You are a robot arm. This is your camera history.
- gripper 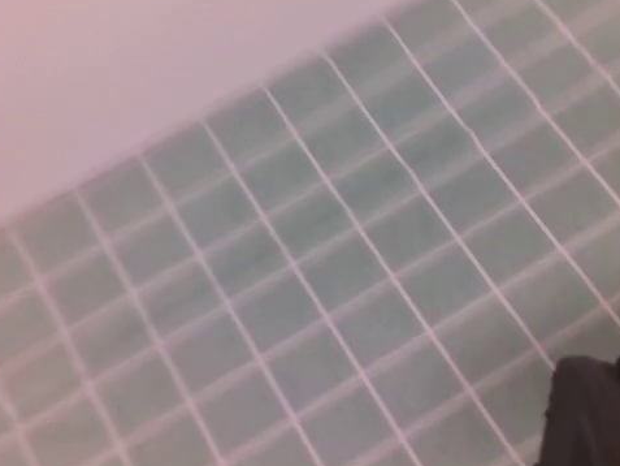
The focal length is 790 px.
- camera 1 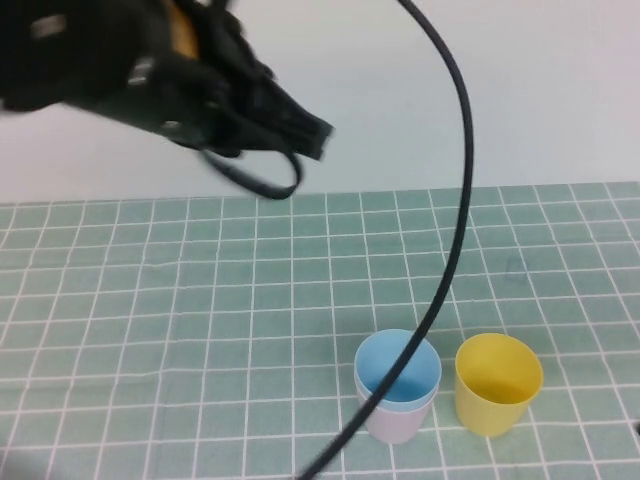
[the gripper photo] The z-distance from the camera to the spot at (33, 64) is 431 millimeters.
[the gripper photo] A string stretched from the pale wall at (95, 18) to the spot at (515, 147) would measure 266 millimeters.
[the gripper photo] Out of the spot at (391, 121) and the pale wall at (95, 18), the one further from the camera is the spot at (391, 121).
